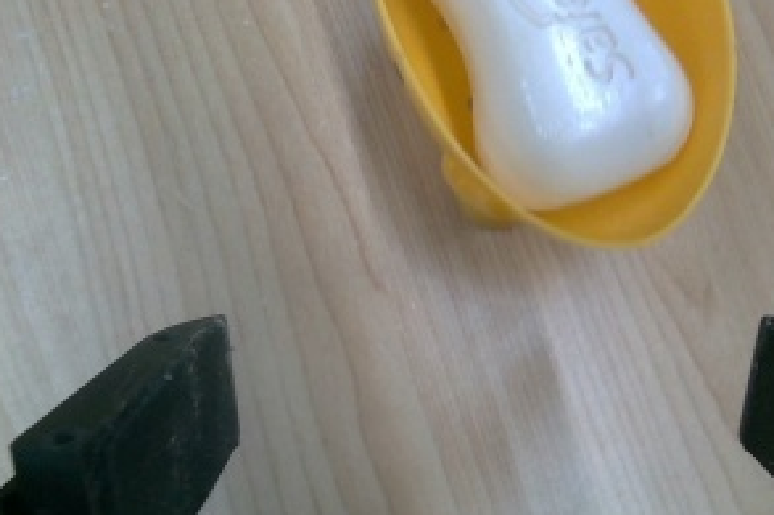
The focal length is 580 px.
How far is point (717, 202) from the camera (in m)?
0.180
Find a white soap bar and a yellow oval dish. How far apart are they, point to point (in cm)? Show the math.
White soap bar: at (582, 93), depth ≈ 12.2 cm
Yellow oval dish: at (635, 212), depth ≈ 13.1 cm
Gap in the image plane ≈ 2.8 cm
Depth gap = 13.1 − 12.2 = 0.9 cm
Total distance = √(gap in the image plane² + depth gap²) = √(2.8² + 0.9²) = 2.9 cm
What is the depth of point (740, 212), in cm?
18.0
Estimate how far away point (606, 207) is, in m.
0.134
